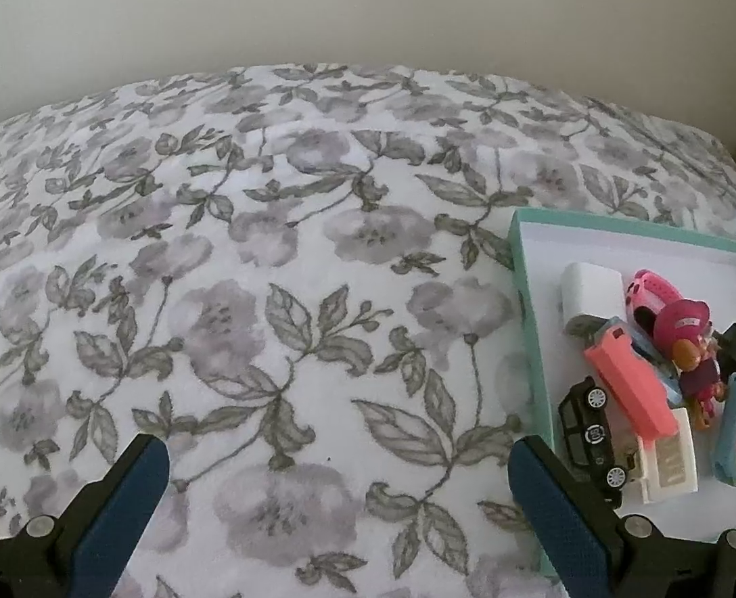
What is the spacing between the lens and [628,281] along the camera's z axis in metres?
0.271

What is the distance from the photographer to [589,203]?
32.1 cm

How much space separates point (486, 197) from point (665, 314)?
0.170 m

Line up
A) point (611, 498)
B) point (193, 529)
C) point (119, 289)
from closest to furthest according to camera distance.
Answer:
point (611, 498)
point (193, 529)
point (119, 289)

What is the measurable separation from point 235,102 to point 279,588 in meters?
0.459

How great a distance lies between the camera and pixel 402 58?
475mm

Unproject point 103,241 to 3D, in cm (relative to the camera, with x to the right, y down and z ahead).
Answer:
(-22.3, -5.2, 29.9)

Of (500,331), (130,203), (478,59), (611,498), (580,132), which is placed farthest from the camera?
(478,59)

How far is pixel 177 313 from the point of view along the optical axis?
0.264m

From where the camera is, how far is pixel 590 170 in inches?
12.95

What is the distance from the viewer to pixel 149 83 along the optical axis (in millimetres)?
482

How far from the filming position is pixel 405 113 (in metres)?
0.389

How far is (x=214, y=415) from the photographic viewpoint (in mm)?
225

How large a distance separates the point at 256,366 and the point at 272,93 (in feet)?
1.091

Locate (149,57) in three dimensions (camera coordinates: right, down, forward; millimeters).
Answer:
(-315, -367, 480)

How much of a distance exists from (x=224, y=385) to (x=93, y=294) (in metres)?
0.145

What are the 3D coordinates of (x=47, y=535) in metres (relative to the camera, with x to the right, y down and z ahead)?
(-0.062, 0.046, 0.053)

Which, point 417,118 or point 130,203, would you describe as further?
point 417,118

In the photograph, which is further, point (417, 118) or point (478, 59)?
point (478, 59)

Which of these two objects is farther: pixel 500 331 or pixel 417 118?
pixel 417 118

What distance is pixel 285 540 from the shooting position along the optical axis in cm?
18.6

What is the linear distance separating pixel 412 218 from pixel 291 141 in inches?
5.65

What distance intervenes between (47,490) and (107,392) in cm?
8.3
